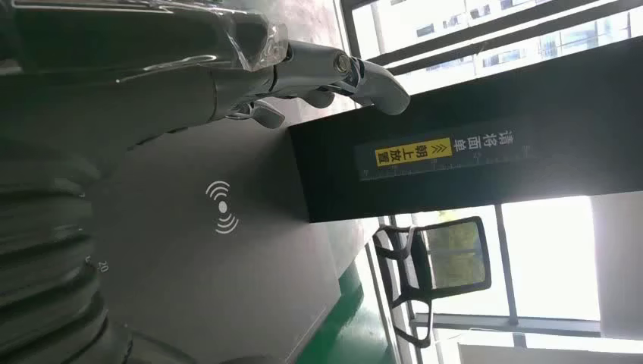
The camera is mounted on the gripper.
The camera sees the spot at <104, 269> at a depth of 18 centimetres.
